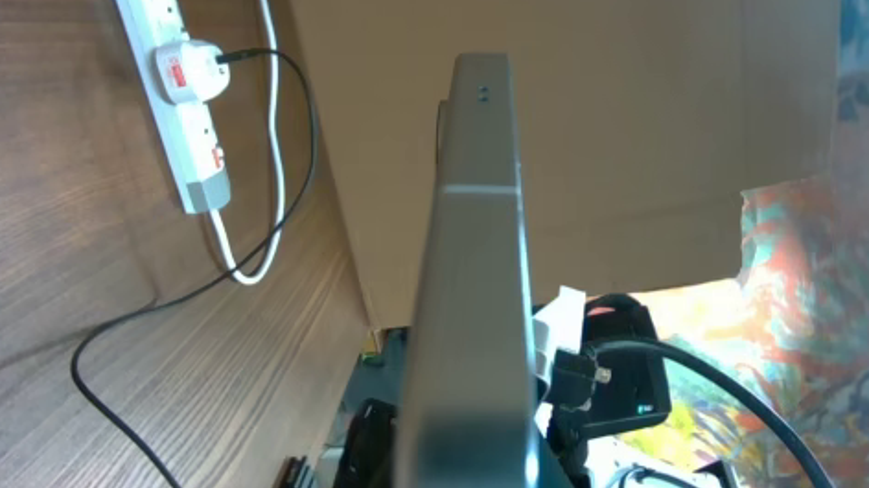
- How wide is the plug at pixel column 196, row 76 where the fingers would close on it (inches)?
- 1.8 in, roughly.
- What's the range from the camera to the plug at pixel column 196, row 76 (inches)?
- The depth is 19.1 in.
